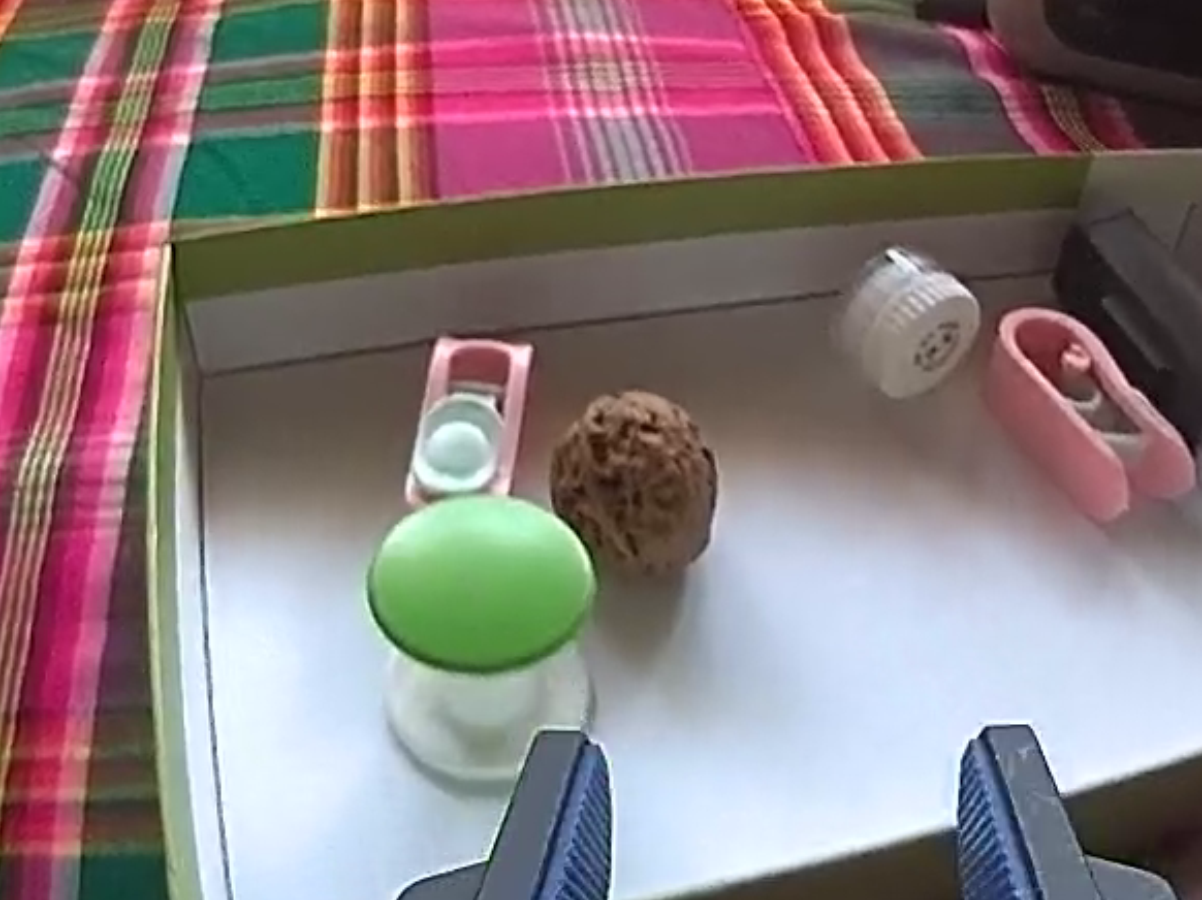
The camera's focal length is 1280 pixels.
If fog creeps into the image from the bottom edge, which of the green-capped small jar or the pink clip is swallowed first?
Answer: the green-capped small jar
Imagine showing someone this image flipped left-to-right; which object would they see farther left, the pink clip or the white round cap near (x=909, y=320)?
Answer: the white round cap
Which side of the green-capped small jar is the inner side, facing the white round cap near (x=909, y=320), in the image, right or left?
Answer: right
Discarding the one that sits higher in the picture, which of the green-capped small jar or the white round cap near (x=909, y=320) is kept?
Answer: the green-capped small jar
